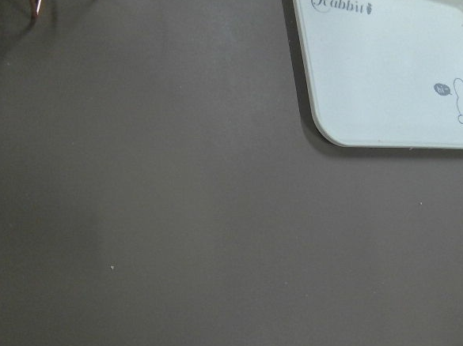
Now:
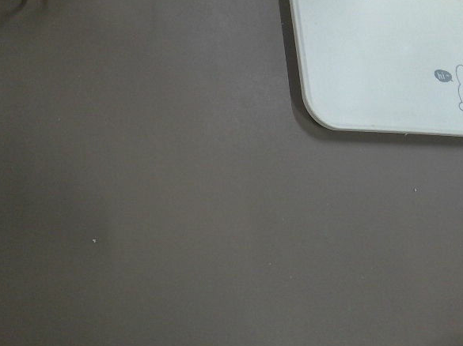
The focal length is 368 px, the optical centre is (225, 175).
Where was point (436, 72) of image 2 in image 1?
[436, 86]
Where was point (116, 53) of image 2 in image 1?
[127, 73]
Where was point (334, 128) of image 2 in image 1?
[342, 144]
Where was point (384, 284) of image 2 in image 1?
[395, 299]
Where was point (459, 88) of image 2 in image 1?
[457, 101]
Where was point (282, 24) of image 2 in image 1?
[288, 40]
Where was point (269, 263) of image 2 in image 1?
[285, 283]
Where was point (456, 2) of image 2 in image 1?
[451, 16]
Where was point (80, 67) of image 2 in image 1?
[91, 88]
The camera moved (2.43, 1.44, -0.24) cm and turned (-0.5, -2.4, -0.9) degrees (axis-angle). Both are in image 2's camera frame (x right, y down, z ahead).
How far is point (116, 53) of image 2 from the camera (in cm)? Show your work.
Same point in image 1: (127, 73)
Lens distortion: small
Without the rotation = (127, 73) rotated by (0.5, 2.4, 0.9) degrees = (145, 69)
Disparity in x = 145 - 116 = 29 px
Pixels from centre = 145 - 225 = -80 px
Depth = (focal length * move right - pixels from centre * move ahead) / disparity = (368 * 2.43 - (-80) * (-0.24)) / 29 = (894.24 - 19.2) / 29 = 875.04 / 29 = 30.2 cm
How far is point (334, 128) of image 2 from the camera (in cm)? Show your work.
Same point in image 1: (342, 144)
Lens distortion: small
Without the rotation = (342, 144) rotated by (0.5, 2.4, 0.9) degrees = (360, 142)
Disparity in x = 360 - 334 = 26 px
Pixels from centre = 360 - 225 = 135 px
Depth = (focal length * move right - pixels from centre * move ahead) / disparity = (368 * 2.43 - 135 * (-0.24)) / 26 = (894.24 - (-32.4)) / 26 = 926.64 / 26 = 35.6 cm
